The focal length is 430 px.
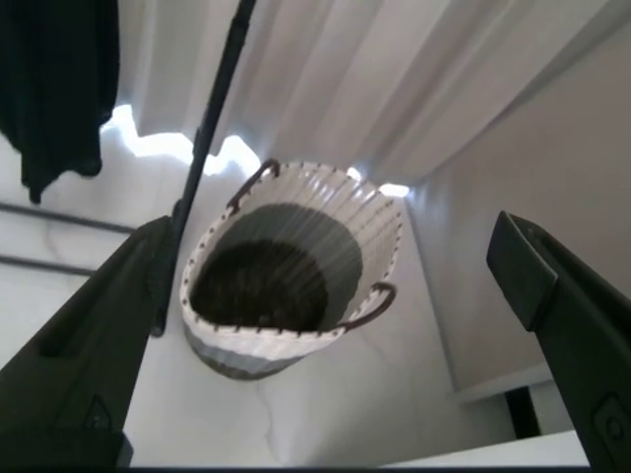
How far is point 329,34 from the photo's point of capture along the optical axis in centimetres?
108.4

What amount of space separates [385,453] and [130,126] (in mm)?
1192

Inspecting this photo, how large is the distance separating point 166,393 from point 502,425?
3.494 ft

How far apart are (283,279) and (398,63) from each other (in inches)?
26.00

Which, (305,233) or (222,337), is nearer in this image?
(222,337)

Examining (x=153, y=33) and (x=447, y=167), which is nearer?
(x=153, y=33)

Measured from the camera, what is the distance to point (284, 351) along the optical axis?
2.439ft

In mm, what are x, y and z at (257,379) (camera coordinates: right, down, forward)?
(-152, 368, 1092)

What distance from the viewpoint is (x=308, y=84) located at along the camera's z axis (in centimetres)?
120.1

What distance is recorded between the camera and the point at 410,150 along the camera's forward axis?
4.902 feet

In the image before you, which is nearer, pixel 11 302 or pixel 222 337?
pixel 222 337

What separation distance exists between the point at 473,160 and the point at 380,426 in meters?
0.911

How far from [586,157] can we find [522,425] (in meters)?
0.818

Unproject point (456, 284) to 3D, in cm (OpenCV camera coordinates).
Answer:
(46.6, 15.8, 141.7)

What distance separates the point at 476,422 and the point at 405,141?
3.066 feet

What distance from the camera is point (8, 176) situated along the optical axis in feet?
3.531

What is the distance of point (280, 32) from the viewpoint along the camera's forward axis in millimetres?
1082

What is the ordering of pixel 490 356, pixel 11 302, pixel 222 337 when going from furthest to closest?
1. pixel 490 356
2. pixel 11 302
3. pixel 222 337

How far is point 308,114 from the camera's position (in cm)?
128.8

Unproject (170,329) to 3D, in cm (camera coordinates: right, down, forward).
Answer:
(-36.8, 23.4, 106.1)

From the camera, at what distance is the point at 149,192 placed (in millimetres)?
1214

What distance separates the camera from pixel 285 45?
111.3 cm

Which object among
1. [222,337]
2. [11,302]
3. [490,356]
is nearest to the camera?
[222,337]
